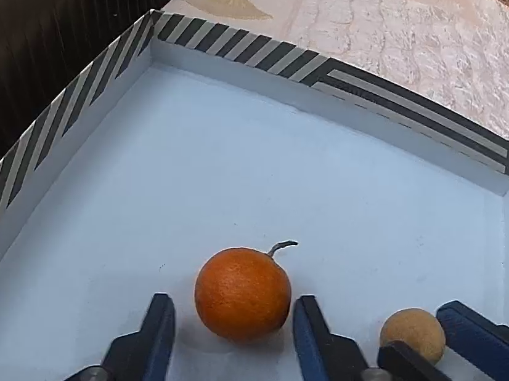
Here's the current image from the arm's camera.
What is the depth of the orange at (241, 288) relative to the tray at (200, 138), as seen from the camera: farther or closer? Closer.
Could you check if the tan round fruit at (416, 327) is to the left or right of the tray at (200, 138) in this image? Right.
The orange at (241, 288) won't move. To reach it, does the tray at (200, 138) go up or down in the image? Down.
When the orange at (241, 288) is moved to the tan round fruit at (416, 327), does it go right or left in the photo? Right.
